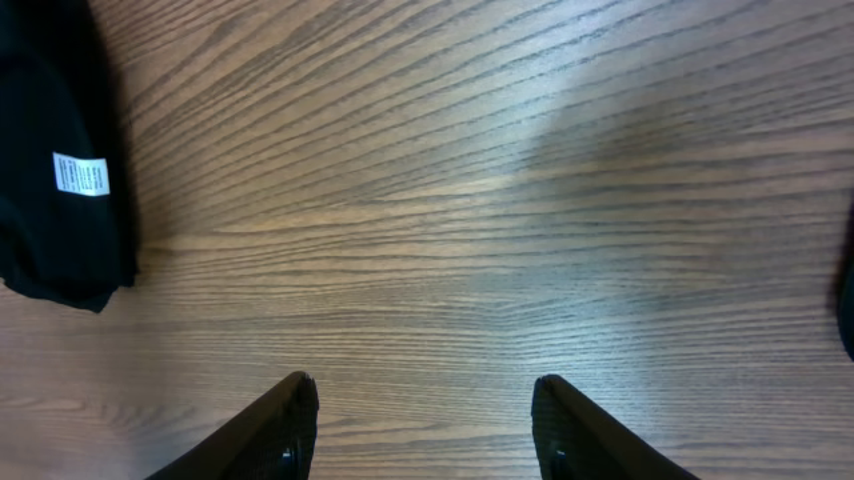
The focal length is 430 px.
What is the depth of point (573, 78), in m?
0.197
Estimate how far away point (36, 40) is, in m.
0.261
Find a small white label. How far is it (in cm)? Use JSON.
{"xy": [82, 174], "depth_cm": 29.6}
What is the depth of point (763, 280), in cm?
19.7
